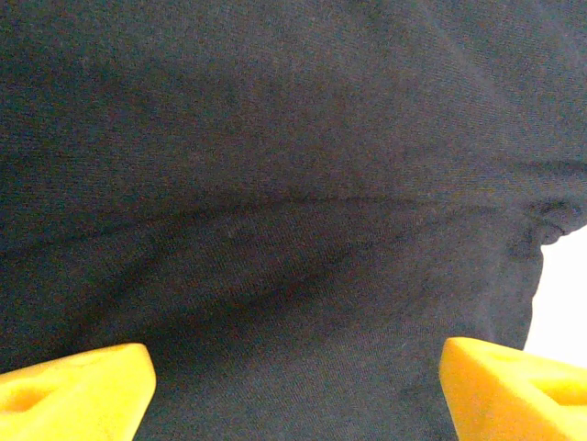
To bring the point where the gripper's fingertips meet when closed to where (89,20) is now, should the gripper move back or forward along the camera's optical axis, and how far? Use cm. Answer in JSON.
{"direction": "back", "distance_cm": 1.9}

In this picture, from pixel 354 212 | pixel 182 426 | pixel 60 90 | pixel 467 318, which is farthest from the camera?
pixel 467 318

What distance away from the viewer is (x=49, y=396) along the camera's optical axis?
0.211 ft

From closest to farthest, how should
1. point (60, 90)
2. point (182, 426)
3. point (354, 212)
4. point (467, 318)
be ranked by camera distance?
point (60, 90) < point (182, 426) < point (354, 212) < point (467, 318)

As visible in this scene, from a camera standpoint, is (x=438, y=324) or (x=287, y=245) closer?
(x=287, y=245)

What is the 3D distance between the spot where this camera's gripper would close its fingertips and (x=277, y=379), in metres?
0.019

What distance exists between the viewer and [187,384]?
0.321ft

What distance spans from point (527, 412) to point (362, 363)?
0.066m

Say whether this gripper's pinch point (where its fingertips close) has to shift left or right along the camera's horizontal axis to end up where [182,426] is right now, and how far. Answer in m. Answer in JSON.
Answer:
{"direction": "left", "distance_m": 0.030}

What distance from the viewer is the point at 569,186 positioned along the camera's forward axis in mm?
157

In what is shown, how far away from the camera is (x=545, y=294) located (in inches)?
6.58

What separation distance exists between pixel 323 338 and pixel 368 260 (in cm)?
3.0

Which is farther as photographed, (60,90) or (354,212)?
(354,212)

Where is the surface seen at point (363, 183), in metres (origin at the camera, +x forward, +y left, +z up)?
(0.118, -0.025, 0.013)

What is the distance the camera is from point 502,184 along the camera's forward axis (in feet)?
0.462

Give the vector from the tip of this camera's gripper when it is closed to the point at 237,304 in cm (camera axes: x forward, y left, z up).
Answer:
(1.3, 1.6, 1.1)

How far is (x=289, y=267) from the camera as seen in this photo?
0.111 m

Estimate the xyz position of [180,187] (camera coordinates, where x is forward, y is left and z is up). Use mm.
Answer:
(92, 28, 9)

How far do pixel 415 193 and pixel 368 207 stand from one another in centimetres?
2.0

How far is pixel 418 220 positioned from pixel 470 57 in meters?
0.059

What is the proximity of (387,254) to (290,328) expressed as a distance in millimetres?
43

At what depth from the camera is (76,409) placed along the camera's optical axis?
66 mm

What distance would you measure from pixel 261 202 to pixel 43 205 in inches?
2.15

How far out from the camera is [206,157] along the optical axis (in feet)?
0.305

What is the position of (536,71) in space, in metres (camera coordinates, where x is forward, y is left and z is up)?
(0.139, -0.097, 0.059)

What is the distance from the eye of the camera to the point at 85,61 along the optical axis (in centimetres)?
7.6

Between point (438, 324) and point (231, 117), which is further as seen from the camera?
point (438, 324)
